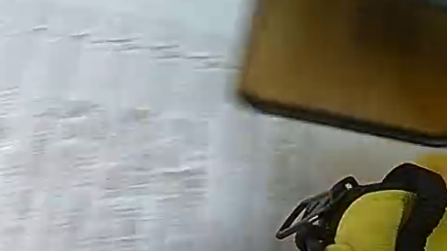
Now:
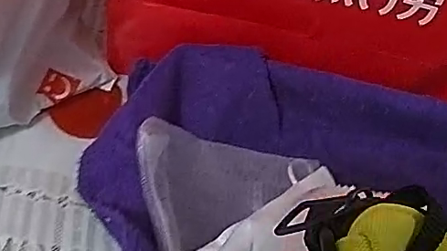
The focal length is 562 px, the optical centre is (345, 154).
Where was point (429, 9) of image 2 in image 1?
out of view
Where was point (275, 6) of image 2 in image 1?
out of view
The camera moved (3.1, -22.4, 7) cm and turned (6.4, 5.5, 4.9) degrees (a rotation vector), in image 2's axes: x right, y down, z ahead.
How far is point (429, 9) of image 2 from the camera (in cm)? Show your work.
Match in image 1: out of view, so can't triangulate
Depth by eye ≈ 27.1 cm
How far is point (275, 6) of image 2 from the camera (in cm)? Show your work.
Match in image 1: out of view, so can't triangulate
Depth by eye ≈ 26.5 cm
